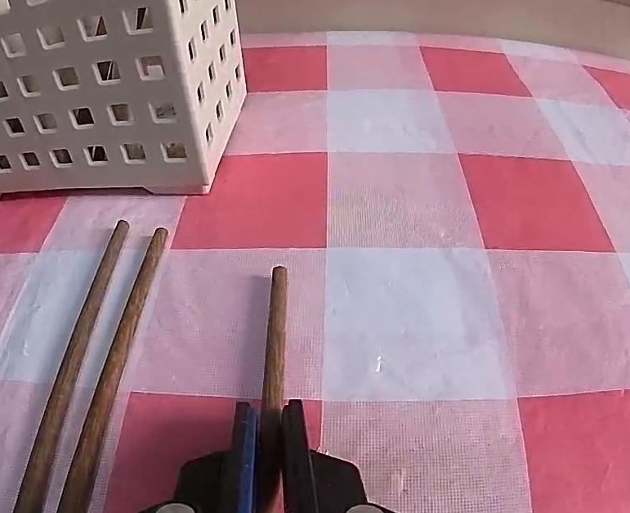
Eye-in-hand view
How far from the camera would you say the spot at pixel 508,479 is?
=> In this image, the depth of the spot at pixel 508,479 is roughly 4.6 in.
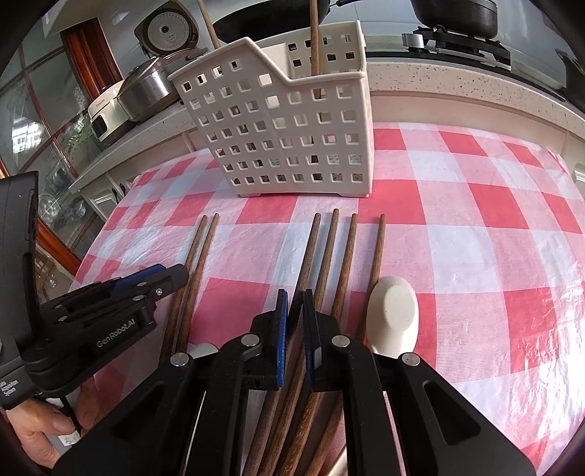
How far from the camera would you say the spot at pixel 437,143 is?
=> In this image, the depth of the spot at pixel 437,143 is roughly 8.5 in.
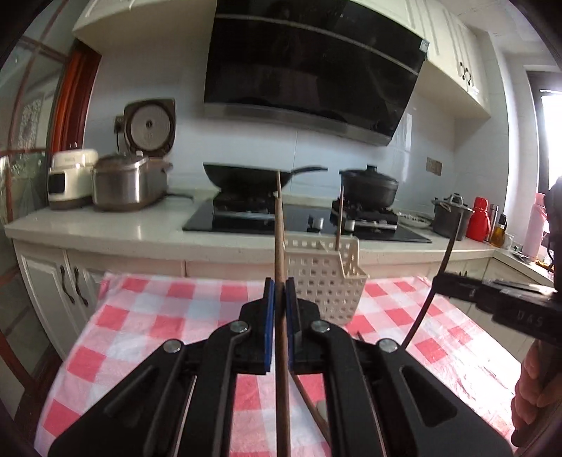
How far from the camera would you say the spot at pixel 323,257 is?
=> In this image, the depth of the spot at pixel 323,257 is roughly 12.2 in.
